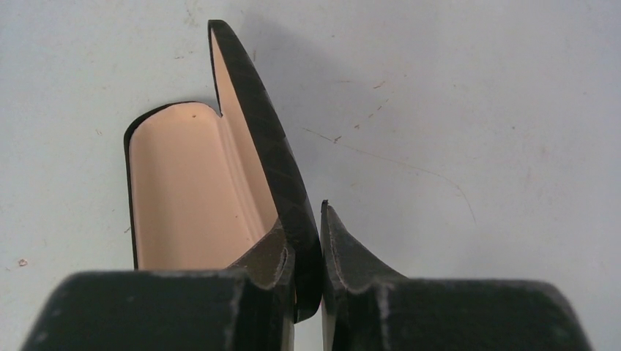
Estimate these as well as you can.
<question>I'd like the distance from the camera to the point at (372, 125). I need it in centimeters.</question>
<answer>25.4 centimeters.</answer>
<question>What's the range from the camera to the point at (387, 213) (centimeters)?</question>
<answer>24.6 centimeters.</answer>
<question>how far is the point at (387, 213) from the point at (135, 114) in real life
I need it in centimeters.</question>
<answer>19.3 centimeters.</answer>
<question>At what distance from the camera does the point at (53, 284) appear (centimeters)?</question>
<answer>18.4 centimeters.</answer>
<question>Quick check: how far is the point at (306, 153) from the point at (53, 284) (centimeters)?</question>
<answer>17.7 centimeters.</answer>
